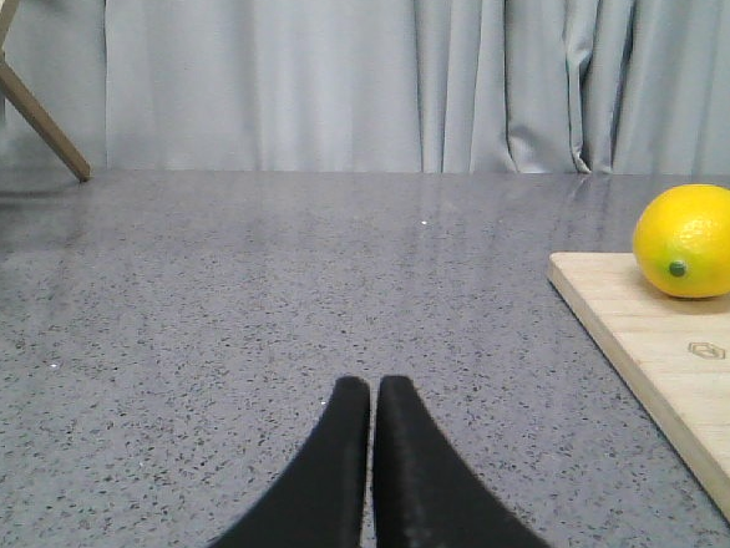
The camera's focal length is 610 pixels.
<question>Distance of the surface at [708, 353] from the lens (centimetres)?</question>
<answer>30.6</answer>
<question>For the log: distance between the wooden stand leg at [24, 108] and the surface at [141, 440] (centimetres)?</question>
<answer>41.7</answer>
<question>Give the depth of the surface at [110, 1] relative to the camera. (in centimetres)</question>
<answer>66.0</answer>
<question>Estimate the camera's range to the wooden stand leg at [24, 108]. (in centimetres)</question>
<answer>55.7</answer>
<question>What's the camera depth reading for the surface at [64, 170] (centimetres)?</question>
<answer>72.8</answer>
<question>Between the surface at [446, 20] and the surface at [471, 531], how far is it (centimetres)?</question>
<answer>69.3</answer>
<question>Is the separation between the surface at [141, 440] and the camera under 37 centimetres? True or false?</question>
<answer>True</answer>
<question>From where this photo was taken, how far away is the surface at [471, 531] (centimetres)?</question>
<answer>6.9</answer>
